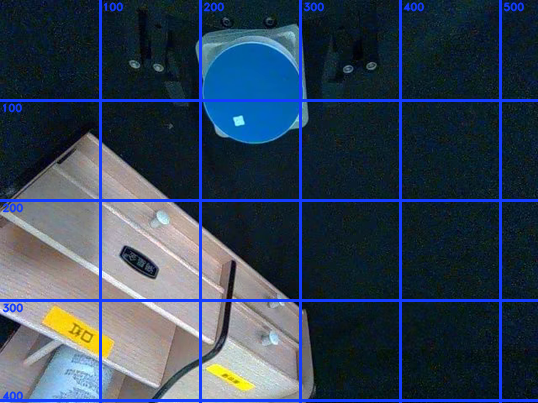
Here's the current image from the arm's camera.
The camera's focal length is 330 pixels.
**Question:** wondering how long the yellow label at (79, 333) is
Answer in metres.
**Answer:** ~0.051 m

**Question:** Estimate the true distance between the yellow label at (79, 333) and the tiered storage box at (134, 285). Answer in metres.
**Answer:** ~0.058 m

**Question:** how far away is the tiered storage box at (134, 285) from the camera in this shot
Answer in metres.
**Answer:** ~0.212 m

